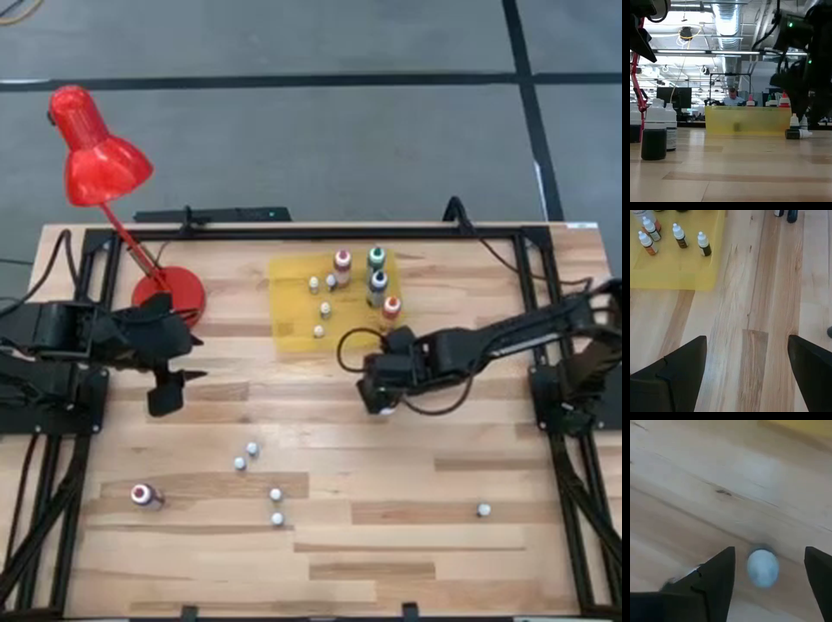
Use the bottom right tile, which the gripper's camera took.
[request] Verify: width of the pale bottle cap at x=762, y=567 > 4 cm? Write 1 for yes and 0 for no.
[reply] 0
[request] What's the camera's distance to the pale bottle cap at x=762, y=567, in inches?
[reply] 4.3 in.
